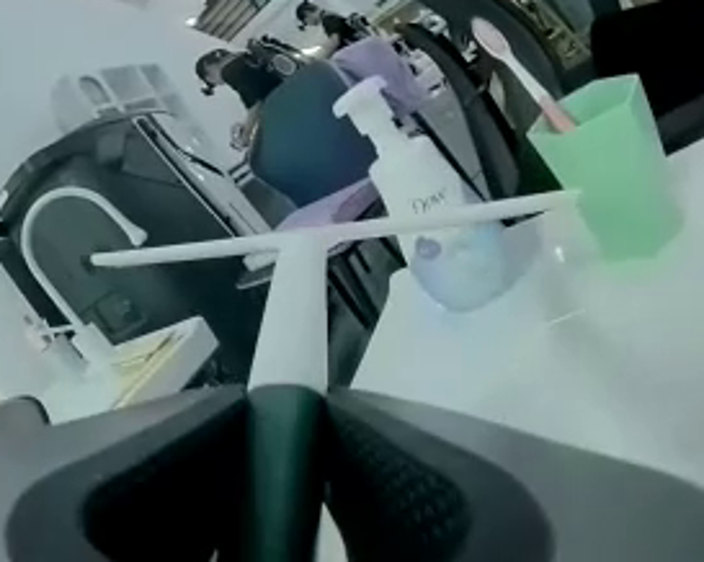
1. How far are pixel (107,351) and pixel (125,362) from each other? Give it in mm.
103 mm.
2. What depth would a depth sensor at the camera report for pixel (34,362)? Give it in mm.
950 mm.
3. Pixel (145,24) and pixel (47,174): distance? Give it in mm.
3035 mm.
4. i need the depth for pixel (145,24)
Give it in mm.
2743 mm.
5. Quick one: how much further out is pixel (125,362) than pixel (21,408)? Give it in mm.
456 mm.
